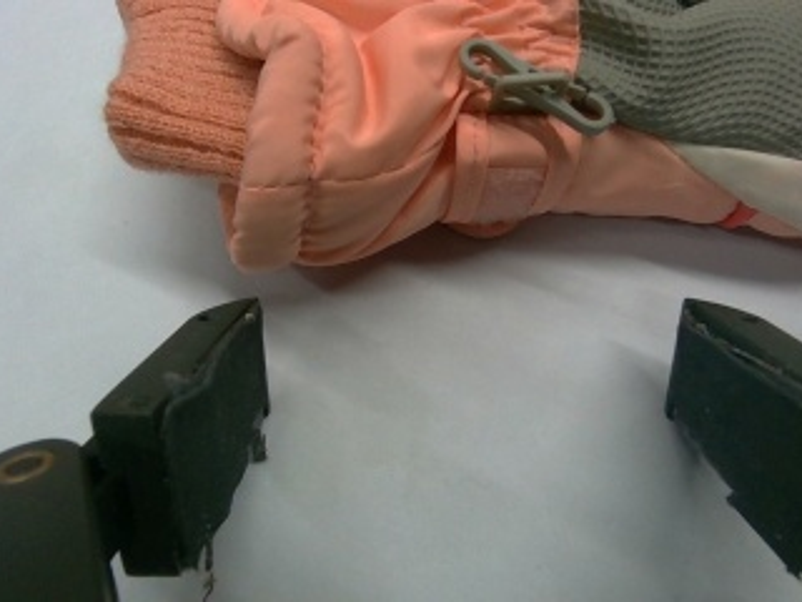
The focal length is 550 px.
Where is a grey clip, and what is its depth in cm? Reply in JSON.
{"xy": [535, 86], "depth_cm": 9.3}
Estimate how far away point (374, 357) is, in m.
0.11
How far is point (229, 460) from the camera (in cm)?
7.5
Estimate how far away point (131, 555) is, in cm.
6.3
